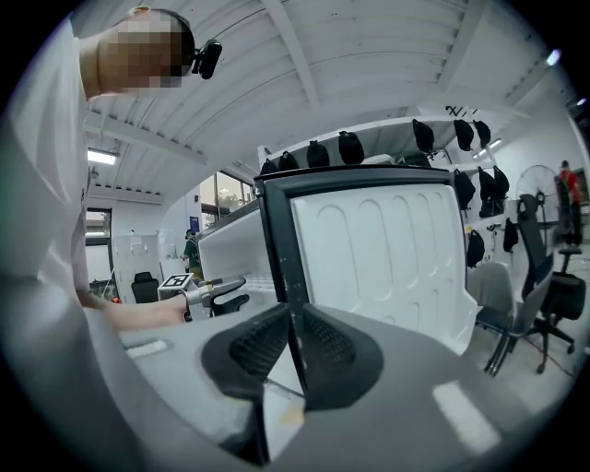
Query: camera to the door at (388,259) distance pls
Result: Roughly 0.18 metres.
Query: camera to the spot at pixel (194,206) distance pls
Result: Roughly 3.45 metres.
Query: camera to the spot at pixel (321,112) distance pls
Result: Roughly 1.47 metres.
